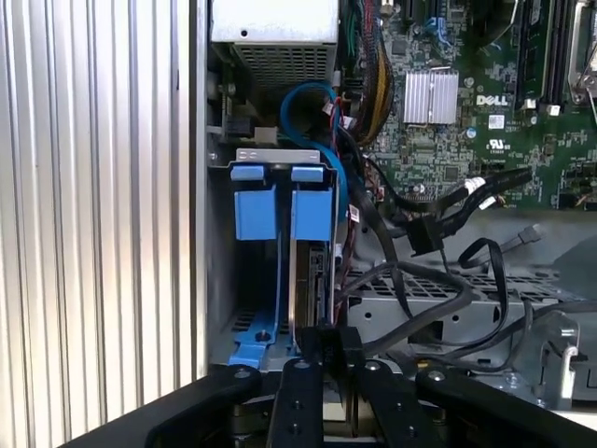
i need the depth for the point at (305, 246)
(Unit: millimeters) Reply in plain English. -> From the lens, the point at (305, 246) is about 202 millimeters away.
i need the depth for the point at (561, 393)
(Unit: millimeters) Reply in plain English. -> From the lens, the point at (561, 393) is about 196 millimeters away.
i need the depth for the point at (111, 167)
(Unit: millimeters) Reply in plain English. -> From the lens, the point at (111, 167) is about 355 millimeters away.
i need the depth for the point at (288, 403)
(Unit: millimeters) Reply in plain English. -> From the lens, the point at (288, 403) is about 89 millimeters away.
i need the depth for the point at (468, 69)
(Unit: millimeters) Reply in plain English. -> From the lens, the point at (468, 69) is about 310 millimeters away.
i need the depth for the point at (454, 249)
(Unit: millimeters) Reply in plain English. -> From the lens, the point at (454, 249) is about 339 millimeters away.
